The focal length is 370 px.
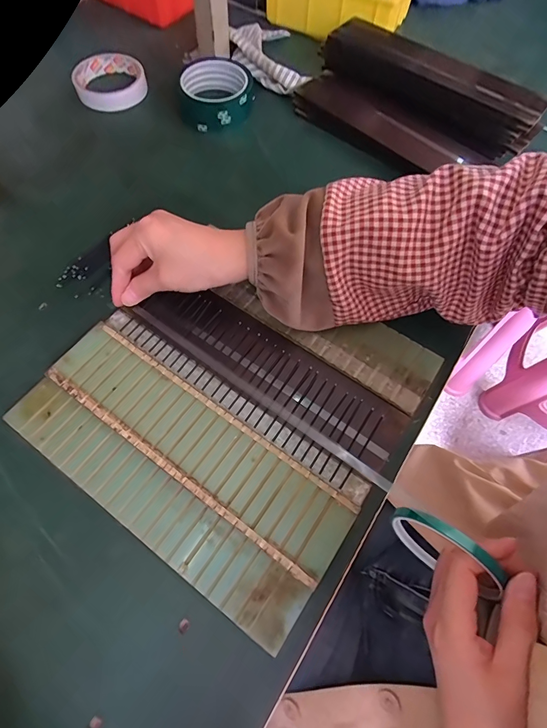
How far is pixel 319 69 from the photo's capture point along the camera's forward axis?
503 millimetres

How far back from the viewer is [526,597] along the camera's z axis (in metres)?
0.223

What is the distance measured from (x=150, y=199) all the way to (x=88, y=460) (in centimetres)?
27.8

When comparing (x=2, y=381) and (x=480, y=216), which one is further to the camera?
(x=2, y=381)

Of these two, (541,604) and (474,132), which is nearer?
(541,604)

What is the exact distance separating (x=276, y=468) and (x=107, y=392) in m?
0.151

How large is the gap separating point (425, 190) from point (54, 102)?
1.565ft

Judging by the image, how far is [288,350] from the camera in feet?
1.050

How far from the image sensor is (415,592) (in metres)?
0.335

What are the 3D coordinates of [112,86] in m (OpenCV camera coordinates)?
(-0.204, -0.353, 0.464)

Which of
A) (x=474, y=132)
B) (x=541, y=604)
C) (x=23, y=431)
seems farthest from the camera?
(x=474, y=132)

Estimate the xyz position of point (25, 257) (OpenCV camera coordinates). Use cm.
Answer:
(-24.5, -10.5, 36.2)

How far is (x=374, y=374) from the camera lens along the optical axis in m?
0.315

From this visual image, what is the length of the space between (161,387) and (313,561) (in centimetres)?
17.5

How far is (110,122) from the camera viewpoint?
1.445ft

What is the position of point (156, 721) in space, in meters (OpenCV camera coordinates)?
(-0.073, 0.222, 0.227)

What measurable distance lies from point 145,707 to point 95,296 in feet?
1.037

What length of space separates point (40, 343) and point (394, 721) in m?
0.442

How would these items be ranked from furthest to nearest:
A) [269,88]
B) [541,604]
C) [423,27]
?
[423,27] → [269,88] → [541,604]

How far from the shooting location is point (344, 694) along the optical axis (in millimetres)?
324

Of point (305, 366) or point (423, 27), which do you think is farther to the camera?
point (423, 27)

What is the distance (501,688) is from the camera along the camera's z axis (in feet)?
0.677

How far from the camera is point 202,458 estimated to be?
280 mm
